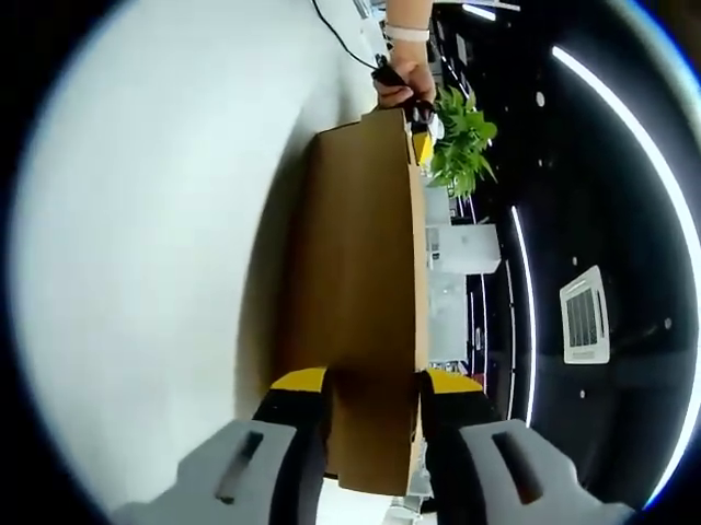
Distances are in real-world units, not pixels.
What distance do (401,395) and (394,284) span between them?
0.057 meters

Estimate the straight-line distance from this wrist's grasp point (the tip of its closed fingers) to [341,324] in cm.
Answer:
3.5

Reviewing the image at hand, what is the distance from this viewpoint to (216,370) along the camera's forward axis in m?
0.098

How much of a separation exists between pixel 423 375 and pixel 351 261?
7.5cm

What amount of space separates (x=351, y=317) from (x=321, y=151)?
158mm

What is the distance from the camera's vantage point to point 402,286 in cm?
11.8

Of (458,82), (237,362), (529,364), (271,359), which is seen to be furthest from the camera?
(458,82)

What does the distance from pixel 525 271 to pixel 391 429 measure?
455.9 centimetres

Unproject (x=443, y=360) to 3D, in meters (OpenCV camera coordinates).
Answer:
(0.363, 0.448, 1.006)

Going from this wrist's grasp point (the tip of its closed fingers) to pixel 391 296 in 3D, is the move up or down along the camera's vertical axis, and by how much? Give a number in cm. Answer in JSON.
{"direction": "up", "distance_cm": 4.0}

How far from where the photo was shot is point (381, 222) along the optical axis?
0.446 ft

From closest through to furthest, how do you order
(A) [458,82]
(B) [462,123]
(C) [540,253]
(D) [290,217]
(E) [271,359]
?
(E) [271,359] < (D) [290,217] < (B) [462,123] < (C) [540,253] < (A) [458,82]

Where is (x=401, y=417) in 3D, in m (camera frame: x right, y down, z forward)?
(0.016, 0.073, 0.094)

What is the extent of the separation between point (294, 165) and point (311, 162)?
0.020 meters

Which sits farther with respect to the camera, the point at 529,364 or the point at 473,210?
the point at 473,210

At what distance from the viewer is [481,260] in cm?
498.0

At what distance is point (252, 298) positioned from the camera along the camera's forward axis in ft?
0.440

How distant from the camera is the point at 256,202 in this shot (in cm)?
14.0

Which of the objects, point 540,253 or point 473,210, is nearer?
point 540,253

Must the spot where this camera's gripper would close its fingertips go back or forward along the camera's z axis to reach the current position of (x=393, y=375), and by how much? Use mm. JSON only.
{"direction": "back", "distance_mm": 24}

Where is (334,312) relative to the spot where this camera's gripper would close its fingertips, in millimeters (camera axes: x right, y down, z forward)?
(-30, -30, 0)

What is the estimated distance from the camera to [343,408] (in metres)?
0.106

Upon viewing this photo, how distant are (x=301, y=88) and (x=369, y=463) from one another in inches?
12.52

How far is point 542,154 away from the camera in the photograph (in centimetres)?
240.9

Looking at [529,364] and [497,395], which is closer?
[529,364]

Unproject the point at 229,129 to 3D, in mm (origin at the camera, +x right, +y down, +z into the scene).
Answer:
(-89, -89, 109)

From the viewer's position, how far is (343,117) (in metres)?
0.293
